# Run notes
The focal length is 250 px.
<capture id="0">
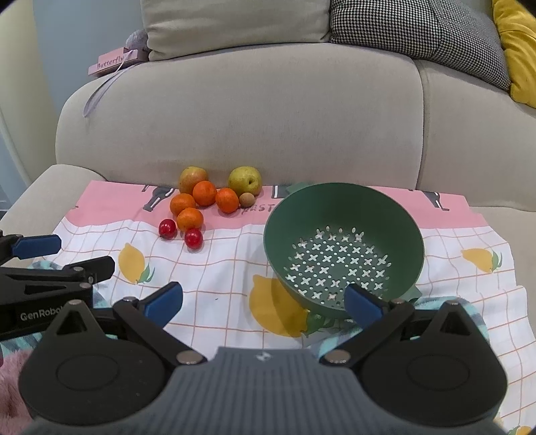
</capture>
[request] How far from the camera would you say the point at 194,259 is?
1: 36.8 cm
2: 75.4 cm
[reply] 1
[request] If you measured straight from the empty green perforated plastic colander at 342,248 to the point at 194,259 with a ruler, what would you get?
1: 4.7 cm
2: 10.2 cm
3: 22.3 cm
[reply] 3
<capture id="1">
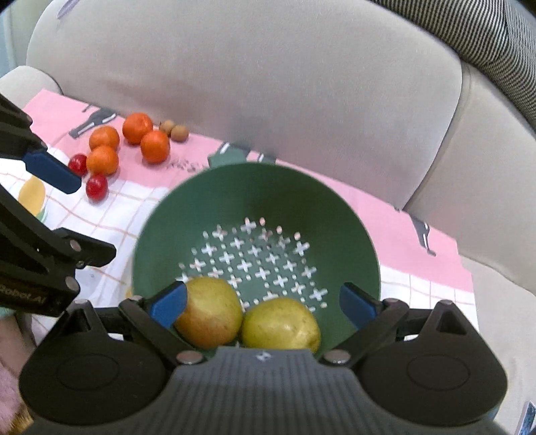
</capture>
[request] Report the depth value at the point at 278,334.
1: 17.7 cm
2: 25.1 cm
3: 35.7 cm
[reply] 1
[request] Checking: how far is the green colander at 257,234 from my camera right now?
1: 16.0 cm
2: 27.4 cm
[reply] 2
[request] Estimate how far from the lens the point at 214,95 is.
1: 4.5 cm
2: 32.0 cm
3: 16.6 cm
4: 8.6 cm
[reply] 2
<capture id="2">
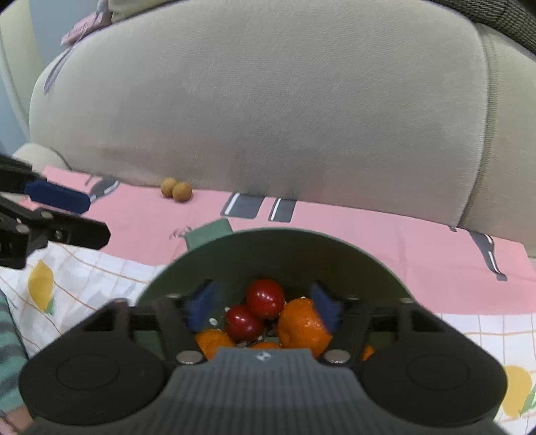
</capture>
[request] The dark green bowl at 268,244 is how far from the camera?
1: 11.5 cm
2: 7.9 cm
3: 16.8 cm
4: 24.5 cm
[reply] 3
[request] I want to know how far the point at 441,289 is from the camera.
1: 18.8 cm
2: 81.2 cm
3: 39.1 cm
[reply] 1
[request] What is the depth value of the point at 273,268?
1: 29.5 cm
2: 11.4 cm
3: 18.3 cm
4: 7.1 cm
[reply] 3
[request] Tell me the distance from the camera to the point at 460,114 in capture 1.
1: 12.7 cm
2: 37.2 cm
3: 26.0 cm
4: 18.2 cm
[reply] 3
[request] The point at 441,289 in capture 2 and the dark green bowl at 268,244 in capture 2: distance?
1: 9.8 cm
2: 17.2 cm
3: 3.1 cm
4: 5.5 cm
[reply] 2
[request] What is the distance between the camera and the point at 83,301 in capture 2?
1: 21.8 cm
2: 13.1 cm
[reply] 1
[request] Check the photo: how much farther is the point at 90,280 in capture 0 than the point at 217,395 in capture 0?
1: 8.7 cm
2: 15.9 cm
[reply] 1
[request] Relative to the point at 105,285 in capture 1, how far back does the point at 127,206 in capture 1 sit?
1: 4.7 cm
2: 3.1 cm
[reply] 1
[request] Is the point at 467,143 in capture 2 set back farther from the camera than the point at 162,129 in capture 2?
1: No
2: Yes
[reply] 1
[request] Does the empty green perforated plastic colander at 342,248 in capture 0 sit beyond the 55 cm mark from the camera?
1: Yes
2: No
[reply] 2
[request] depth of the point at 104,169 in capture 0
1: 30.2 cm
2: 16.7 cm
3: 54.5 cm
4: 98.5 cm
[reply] 3
